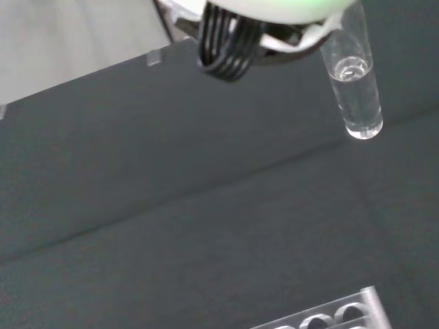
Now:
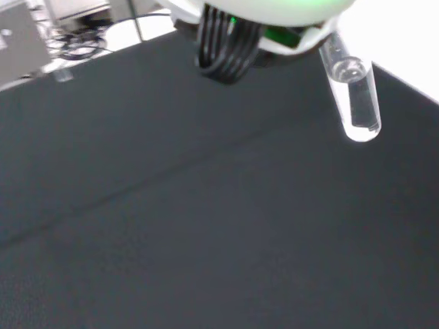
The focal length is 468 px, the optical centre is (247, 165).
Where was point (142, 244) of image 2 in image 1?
out of view
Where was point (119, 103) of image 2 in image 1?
[389, 25]
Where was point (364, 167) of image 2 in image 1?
out of view
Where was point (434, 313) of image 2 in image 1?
out of view
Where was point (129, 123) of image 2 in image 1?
[405, 46]
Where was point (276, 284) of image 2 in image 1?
out of view
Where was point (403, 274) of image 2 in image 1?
out of view
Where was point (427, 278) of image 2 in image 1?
out of view
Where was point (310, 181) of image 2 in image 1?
out of view
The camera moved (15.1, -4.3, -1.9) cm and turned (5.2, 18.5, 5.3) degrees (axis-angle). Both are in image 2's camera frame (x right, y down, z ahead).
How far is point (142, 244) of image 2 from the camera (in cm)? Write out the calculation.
Match in image 1: out of view, so can't triangulate
Depth by eye ≈ 50.4 cm
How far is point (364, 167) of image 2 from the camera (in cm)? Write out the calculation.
Match in image 1: out of view, so can't triangulate
Depth by eye ≈ 56.0 cm
